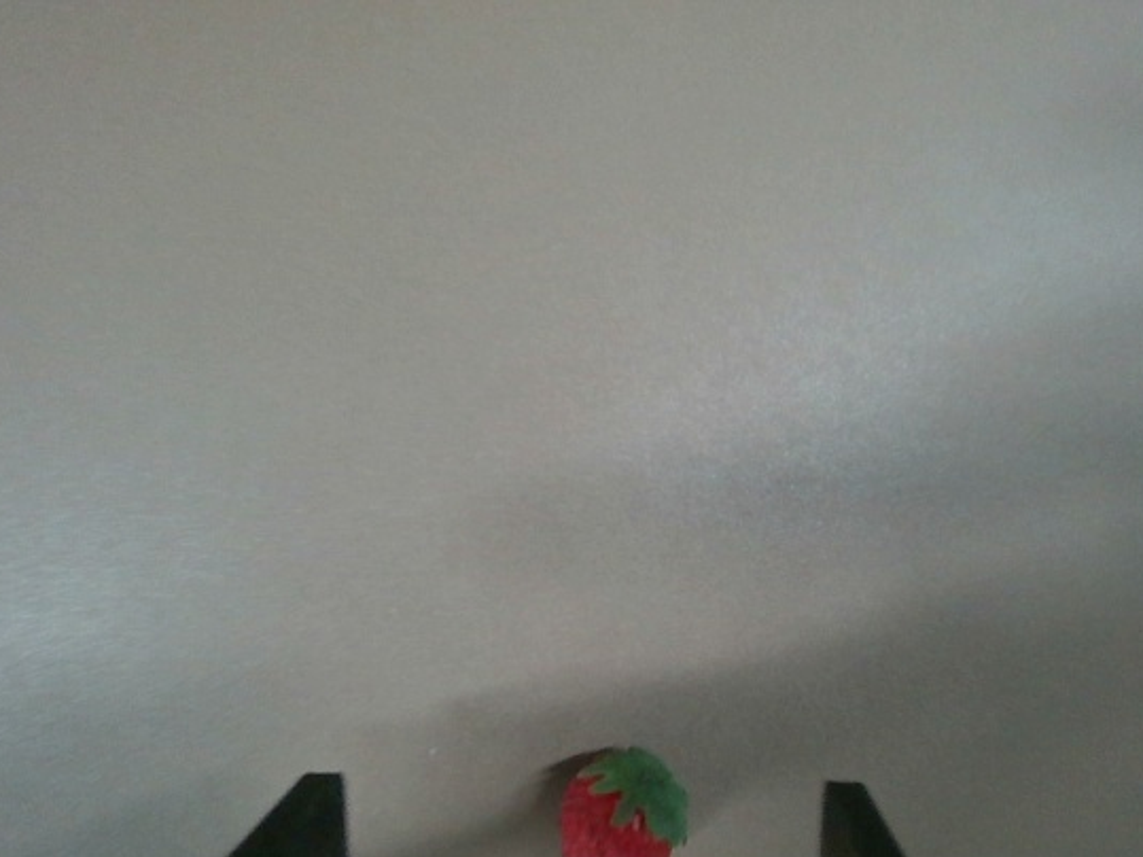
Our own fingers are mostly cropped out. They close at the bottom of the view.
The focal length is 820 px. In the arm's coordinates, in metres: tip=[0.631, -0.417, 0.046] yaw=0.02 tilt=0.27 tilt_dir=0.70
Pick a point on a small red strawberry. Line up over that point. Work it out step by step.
Small red strawberry: pixel (622, 817)
Going straight down, the gripper lands at: (561, 783)
Offset right in the image ~ 0.013 m
Offset up in the image ~ -0.006 m
Image right, in the arm's axes = (cos(yaw), sin(yaw)) = (cos(0.02), sin(0.02)) = (1.000, 0.020)
Image up, in the arm's axes = (-sin(yaw), cos(yaw)) = (-0.020, 1.000)
Move = offset right * image right + offset up * image up = 0.013 * (1.000, 0.020) + (-0.006) * (-0.020, 1.000) = (0.013, -0.006) m
Target = tip + move = (0.631, -0.417) + (0.013, -0.006) = (0.644, -0.423) m
Length of the move = sqrt(0.013**2 + (-0.006)**2) = 0.014 m
Lined up before the move (within 0.02 m)? 0.014 < 0.02, so yes
